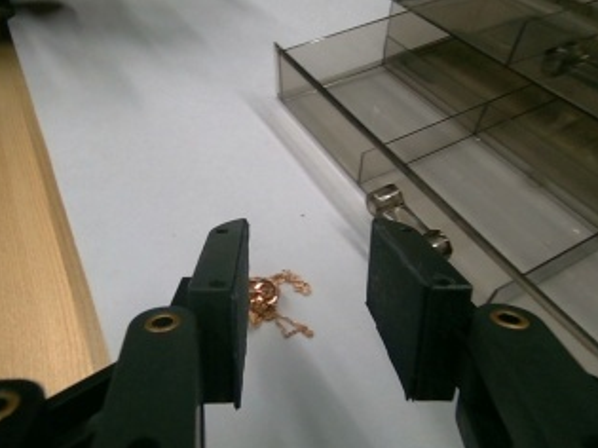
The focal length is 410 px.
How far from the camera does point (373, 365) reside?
0.13 metres

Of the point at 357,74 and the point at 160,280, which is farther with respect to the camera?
the point at 357,74

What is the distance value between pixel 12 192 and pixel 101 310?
0.353 feet

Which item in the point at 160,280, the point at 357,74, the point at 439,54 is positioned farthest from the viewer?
the point at 357,74

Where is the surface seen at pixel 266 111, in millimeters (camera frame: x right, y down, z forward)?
(-17, -59, 216)

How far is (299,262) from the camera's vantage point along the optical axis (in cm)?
15.5

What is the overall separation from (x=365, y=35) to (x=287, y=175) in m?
0.10

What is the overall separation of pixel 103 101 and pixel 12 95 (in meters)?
0.09

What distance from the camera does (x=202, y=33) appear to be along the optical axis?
271 mm

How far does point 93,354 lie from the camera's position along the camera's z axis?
0.466 ft

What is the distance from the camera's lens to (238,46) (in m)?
0.26

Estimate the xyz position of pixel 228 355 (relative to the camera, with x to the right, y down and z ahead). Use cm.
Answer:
(-1.1, 2.1, 6.5)

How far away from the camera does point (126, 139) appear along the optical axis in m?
0.20

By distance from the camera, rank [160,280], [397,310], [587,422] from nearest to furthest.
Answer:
[587,422], [397,310], [160,280]

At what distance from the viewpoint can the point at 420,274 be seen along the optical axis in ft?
0.22

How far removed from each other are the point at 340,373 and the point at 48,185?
173 mm

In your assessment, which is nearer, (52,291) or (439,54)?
(52,291)

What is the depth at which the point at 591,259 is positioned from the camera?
0.16 m

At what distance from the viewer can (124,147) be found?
19.6cm

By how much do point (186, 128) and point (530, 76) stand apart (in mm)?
154

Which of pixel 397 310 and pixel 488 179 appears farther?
pixel 488 179

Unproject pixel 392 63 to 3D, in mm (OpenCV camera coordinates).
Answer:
(53, -93, 241)

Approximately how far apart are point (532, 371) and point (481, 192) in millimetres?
140
